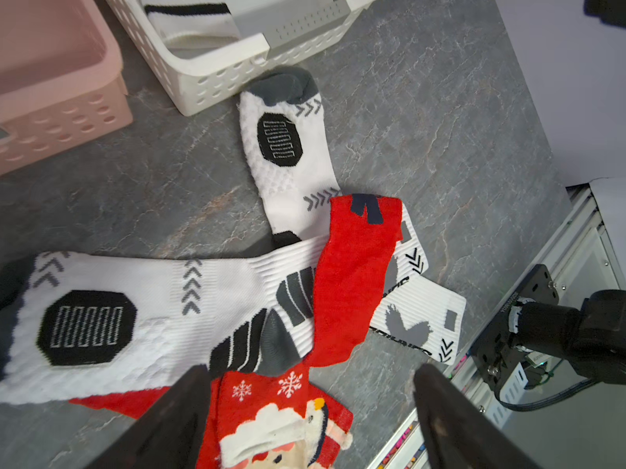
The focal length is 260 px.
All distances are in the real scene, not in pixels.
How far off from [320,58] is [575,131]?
0.47 metres

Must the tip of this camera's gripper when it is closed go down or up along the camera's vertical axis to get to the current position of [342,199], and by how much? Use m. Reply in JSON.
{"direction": "up", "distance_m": 0.080}

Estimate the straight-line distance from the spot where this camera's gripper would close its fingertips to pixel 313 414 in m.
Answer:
0.19

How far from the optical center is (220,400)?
0.21 meters

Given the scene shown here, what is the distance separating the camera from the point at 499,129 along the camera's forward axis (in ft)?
1.32

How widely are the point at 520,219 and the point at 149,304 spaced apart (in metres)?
0.49

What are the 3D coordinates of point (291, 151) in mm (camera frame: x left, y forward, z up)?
(21, 255, 75)

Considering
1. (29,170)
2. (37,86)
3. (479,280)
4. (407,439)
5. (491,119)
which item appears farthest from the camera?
(491,119)

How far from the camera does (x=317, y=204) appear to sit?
0.27 meters

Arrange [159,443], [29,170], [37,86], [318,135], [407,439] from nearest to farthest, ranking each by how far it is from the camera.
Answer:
1. [159,443]
2. [37,86]
3. [29,170]
4. [318,135]
5. [407,439]

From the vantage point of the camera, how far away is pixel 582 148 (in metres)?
0.46

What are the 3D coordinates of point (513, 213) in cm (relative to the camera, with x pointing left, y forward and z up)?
(-30.1, 40.4, 3.0)

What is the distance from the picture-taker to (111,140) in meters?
0.20

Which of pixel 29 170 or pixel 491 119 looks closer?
pixel 29 170

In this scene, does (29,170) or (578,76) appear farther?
(578,76)

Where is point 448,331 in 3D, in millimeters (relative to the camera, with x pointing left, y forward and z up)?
(-162, 322, -109)

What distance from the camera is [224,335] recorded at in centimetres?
19.6

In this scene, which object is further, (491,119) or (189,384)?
(491,119)

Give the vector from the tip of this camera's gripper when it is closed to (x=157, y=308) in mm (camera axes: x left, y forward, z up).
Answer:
(115, 99, -3)

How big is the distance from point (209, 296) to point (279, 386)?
9.5 cm

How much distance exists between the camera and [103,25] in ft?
0.43

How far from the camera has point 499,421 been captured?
365mm

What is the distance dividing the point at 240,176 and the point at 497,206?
0.37 metres

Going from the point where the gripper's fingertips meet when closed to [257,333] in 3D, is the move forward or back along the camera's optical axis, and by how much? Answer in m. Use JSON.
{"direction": "forward", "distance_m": 0.112}

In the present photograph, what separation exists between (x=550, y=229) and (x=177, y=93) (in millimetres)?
556

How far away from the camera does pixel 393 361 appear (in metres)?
0.30

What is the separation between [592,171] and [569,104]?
13.2cm
